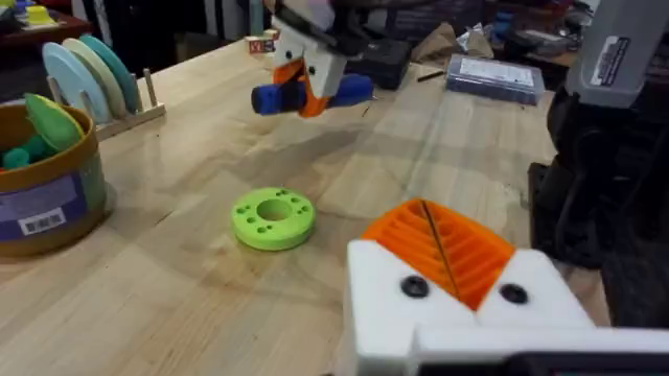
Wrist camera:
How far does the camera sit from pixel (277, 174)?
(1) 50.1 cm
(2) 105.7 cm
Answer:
1
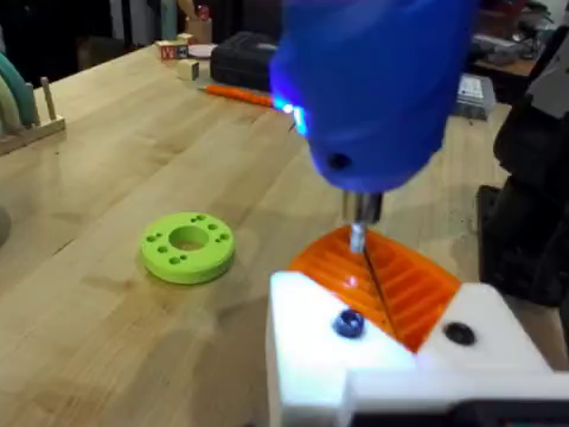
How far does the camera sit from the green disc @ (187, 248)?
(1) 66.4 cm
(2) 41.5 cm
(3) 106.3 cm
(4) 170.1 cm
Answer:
2
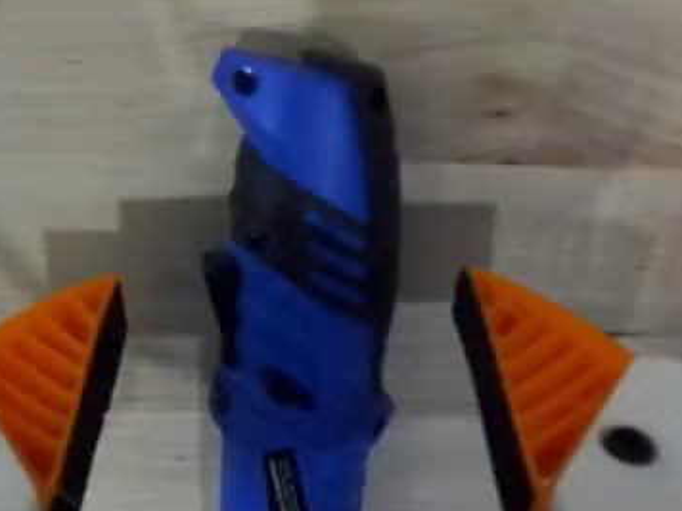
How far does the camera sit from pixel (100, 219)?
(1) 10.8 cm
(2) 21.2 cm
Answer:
2
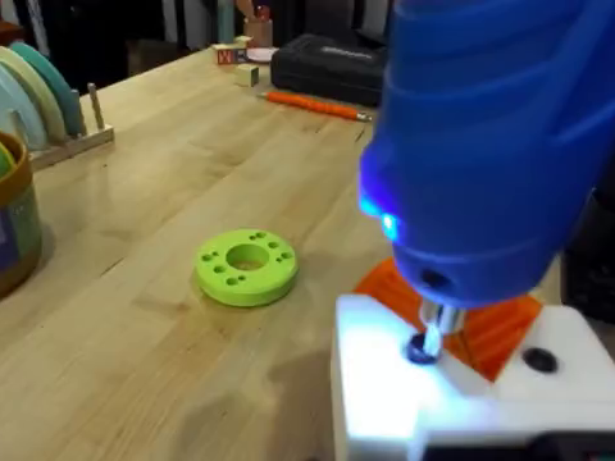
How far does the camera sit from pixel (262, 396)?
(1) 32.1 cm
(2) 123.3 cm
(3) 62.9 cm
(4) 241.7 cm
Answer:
1
